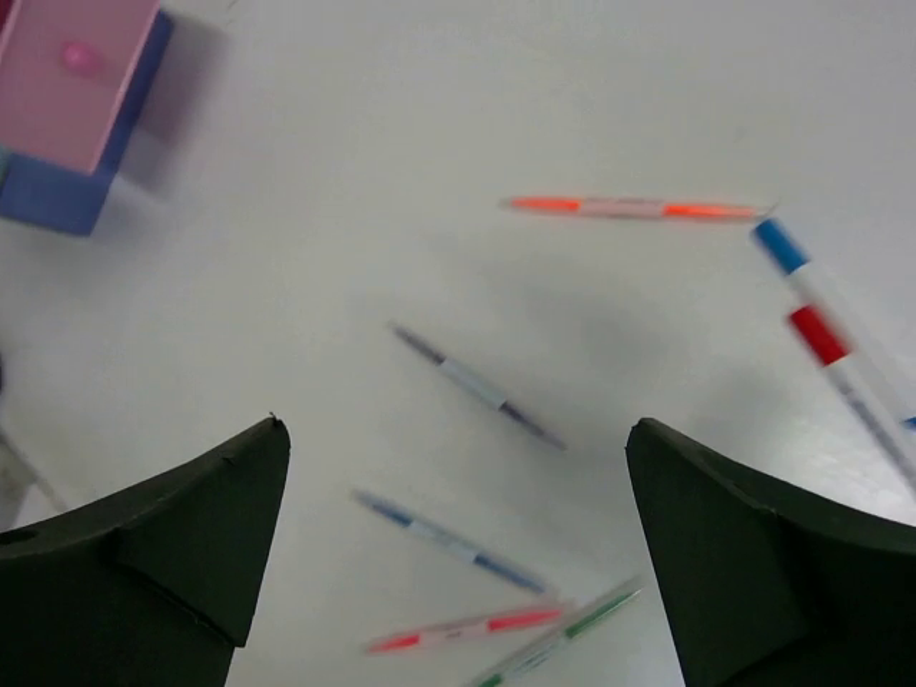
I'd like the distance from the camera to the orange pen at (640,208). (Unit: cm) Digits only. 31.9
How far to the side of the end effector does the orange pen at (640,208) lie, in cm? 10.2 right
